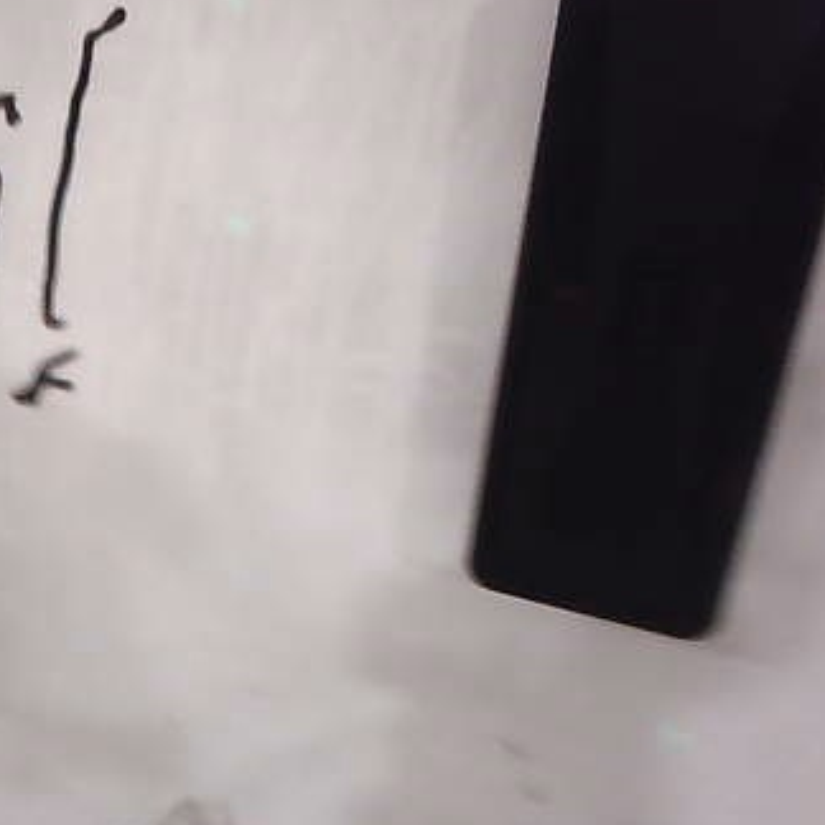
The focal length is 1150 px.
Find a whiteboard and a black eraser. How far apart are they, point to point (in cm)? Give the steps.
Whiteboard: at (253, 584), depth: about 28.7 cm
Black eraser: at (678, 278), depth: about 20.4 cm
Difference in the image plane: about 9.9 cm
Depth difference = 28.7 - 20.4 = 8.3 cm
Straight-line distance = sqrt(difference in the image plane^2 + depth difference^2) = sqrt(9.9^2 + 8.3^2) = 12.9 cm
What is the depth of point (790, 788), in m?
0.255
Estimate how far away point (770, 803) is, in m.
0.258
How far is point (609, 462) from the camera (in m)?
0.219
